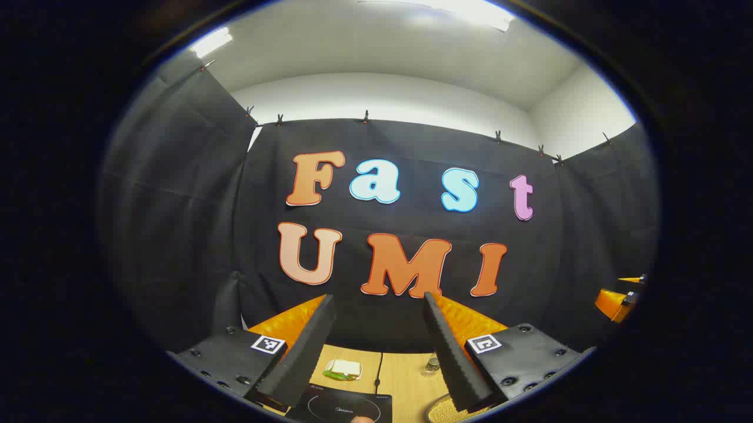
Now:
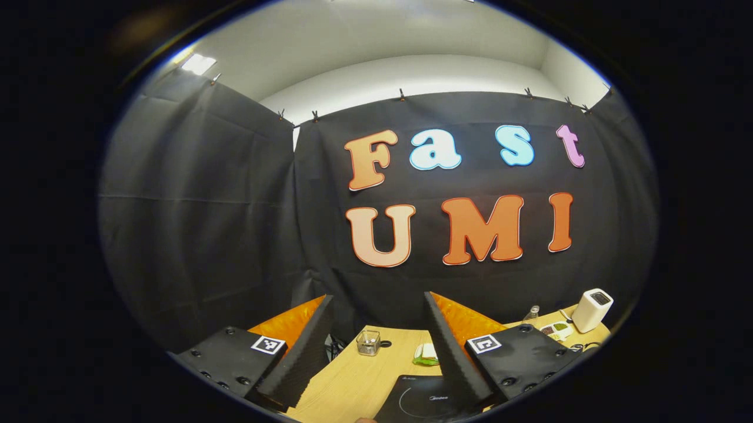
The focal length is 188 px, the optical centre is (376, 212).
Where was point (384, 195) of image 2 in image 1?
[317, 216]
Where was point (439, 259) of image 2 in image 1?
[357, 287]
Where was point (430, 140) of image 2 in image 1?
[376, 170]
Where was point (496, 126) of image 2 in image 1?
[446, 167]
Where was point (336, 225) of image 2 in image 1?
[268, 233]
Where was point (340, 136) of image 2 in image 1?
[293, 147]
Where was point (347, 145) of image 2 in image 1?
[296, 158]
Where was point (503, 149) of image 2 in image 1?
[446, 192]
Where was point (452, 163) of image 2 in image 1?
[389, 197]
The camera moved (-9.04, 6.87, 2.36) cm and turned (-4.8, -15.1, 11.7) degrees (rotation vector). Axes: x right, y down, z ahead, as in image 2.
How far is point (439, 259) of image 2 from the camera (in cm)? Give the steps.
Match in image 1: (357, 287)
Lens distortion: too large to triangulate
Depth ≈ 76.3 cm
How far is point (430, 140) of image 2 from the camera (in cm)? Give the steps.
Match in image 1: (376, 170)
Lens distortion: too large to triangulate
Depth ≈ 80.7 cm
